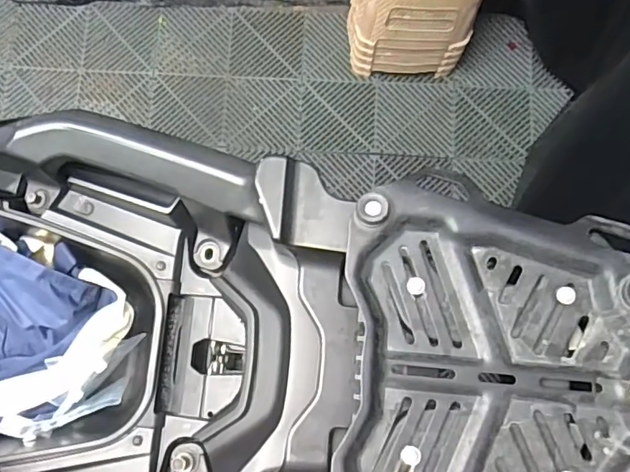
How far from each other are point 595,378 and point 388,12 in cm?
105.2

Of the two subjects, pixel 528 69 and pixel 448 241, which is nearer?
pixel 448 241

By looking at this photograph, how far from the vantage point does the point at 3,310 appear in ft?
1.829

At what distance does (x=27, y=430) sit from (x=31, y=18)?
1334 millimetres

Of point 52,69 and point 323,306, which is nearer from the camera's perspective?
point 323,306

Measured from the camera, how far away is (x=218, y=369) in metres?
0.505

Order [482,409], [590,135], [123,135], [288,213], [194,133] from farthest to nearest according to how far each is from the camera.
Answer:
[194,133]
[590,135]
[123,135]
[288,213]
[482,409]

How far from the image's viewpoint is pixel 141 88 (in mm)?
1473

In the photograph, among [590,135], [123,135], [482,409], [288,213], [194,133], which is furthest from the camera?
[194,133]

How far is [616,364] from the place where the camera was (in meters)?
0.391

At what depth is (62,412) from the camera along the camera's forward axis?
54.6cm

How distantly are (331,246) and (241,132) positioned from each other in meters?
1.096

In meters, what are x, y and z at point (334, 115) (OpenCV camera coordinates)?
(0.044, -0.314, 1.470)

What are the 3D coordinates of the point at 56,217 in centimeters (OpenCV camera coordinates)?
(-25.5, -1.8, 51.7)

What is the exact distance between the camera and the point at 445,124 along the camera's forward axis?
4.846 feet

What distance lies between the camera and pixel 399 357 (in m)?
0.403

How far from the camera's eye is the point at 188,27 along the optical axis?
151.9 cm

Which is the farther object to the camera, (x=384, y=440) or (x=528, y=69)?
(x=528, y=69)

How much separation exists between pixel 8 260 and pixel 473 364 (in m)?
0.449

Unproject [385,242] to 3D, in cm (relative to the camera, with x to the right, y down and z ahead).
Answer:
(5.2, 0.6, 42.1)

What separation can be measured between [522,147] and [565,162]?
41.9 cm

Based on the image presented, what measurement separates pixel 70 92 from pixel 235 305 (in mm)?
1224

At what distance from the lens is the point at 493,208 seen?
413 mm
